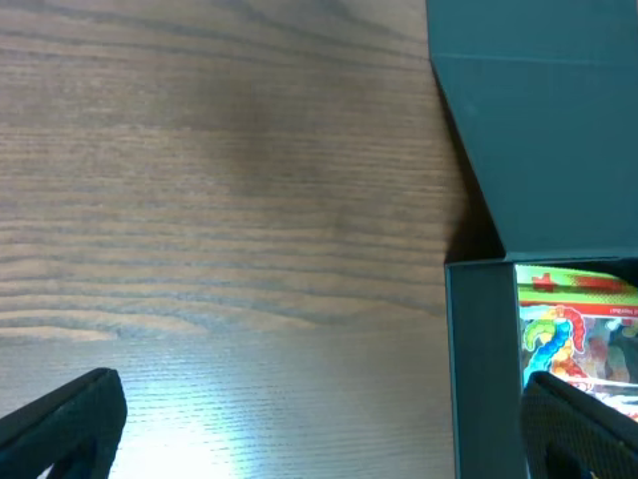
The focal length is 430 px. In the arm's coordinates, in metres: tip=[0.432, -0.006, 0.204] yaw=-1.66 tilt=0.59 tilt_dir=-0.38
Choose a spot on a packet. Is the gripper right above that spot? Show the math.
Packet: pixel (609, 347)
Spot straight below the gripper: (258, 320)
Offset right in the picture ≈ 0.242 m
Offset up in the picture ≈ -0.018 m
Picture right, in the arm's axes = (cos(yaw), sin(yaw)) = (cos(-1.66), sin(-1.66)) = (-0.089, -0.996)
Picture up, in the arm's axes = (-sin(yaw), cos(yaw)) = (0.996, -0.089)
Move = offset right · picture right + offset up · picture up = 0.242 · (-0.089, -0.996) + (-0.018) · (0.996, -0.089) = (-0.039, -0.239) m
Target = tip + move = (0.432, -0.006) + (-0.039, -0.239) = (0.393, -0.245) m
Length of the move = √((-0.039)² + (-0.239)²) = 0.242 m
Lined up (within 0.02 m)? 0.242 ≥ 0.02, so no
